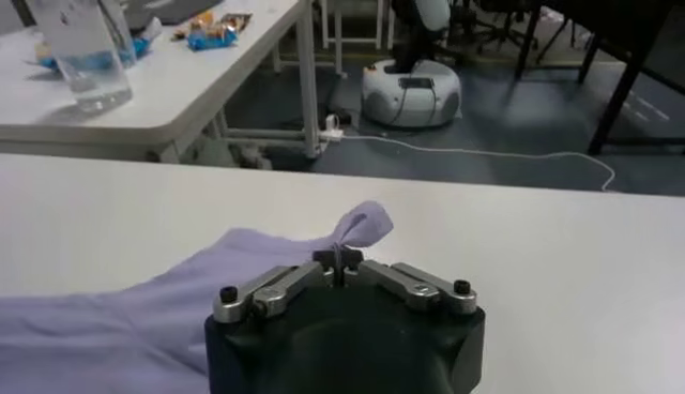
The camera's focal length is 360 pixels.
Camera-to-spot at column 421, row 207 range?

0.31 meters.

What distance is there between the spot at column 421, row 207 and the spot at column 290, row 77?

2.54 meters.

Camera-wise, the spot at column 20, row 116 or the spot at column 639, row 104, which is closer?

The spot at column 20, row 116.

Tell me how far into the scene the spot at column 523, row 171 sits, measured from the camera.

1.72 meters.

Camera-to-spot at column 290, row 77 range?

2.62 meters.

How far is the spot at column 338, row 165 from where the picture was taken?

1.76 meters.

Say how far the spot at column 523, row 171 is from the spot at column 338, row 165.

0.91 meters.

